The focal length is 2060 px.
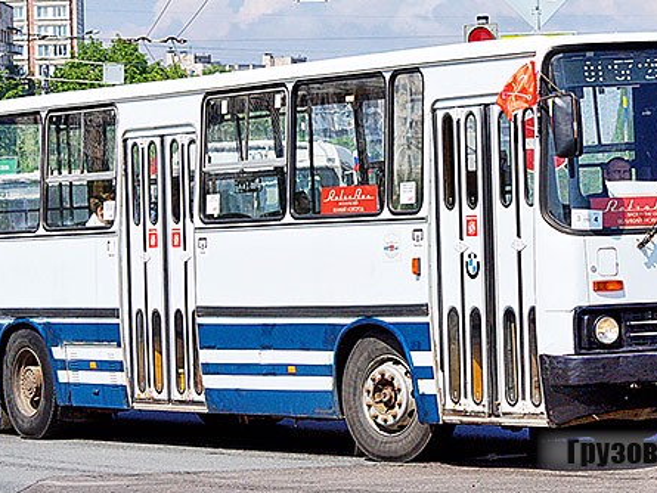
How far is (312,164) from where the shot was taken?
15021 millimetres

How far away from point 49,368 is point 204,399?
233 centimetres

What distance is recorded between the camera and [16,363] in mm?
18337

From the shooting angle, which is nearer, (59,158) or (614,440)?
(614,440)

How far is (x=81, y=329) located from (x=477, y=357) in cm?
496

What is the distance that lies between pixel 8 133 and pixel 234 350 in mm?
4180

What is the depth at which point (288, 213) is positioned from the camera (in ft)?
50.0

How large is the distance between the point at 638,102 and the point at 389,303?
234cm

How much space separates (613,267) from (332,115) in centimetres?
283

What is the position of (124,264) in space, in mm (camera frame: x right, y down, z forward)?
(-1672, 152, 16957)

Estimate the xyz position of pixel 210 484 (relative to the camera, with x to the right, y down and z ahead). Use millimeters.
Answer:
(-762, 1539, 13322)

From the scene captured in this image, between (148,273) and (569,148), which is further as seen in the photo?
(148,273)

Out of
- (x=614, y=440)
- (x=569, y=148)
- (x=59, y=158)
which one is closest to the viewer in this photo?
(x=569, y=148)

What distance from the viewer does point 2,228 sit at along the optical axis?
18543mm

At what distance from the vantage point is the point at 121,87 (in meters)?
17.2

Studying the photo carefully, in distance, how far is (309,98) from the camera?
1513 centimetres

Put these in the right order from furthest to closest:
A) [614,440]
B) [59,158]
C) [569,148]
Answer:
[59,158] > [614,440] > [569,148]

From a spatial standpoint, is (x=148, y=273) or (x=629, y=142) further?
(x=148, y=273)

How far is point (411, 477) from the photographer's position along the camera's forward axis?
13320 mm

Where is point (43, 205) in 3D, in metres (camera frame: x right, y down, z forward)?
(-2.48, -0.35, 18.00)

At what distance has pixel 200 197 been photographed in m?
16.2

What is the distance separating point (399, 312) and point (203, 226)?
248cm

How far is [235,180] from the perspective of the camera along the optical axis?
15.8 m
